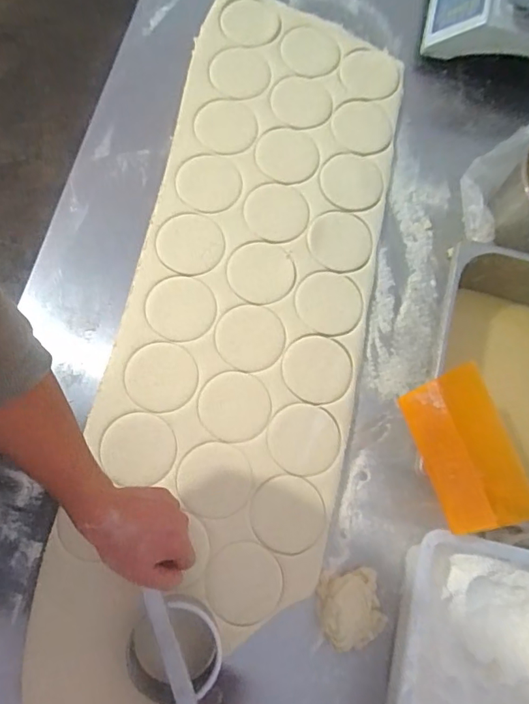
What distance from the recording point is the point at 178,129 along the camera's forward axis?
2.499 ft

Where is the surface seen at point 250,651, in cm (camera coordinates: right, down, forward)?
(-2.0, 39.0, 59.4)

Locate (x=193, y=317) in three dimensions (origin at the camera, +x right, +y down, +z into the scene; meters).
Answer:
(-0.103, -0.046, 0.681)

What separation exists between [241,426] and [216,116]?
490 mm

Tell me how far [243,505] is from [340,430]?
0.166m

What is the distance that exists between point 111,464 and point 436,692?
46.4 centimetres

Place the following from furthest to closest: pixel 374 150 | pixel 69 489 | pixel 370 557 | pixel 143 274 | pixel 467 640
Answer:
pixel 374 150
pixel 143 274
pixel 370 557
pixel 467 640
pixel 69 489

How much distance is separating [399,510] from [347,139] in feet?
1.865

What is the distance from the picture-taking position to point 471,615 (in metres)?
0.562

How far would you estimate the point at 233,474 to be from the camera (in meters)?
0.623

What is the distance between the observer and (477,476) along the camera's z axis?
1.796 feet

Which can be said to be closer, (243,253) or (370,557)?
(370,557)

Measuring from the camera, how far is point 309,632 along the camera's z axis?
23.28 inches

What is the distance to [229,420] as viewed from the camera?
2.108ft

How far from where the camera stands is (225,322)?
0.683 m

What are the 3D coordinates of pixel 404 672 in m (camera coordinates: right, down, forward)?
(0.149, 0.347, 0.502)

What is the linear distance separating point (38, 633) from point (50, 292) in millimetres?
455

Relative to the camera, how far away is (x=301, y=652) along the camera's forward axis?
587 millimetres

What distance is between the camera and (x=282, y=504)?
2.023ft

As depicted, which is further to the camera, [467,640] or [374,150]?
[374,150]

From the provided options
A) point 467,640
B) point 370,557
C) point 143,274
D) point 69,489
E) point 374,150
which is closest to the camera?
point 69,489

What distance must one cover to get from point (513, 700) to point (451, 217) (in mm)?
657

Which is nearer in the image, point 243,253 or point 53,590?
point 53,590
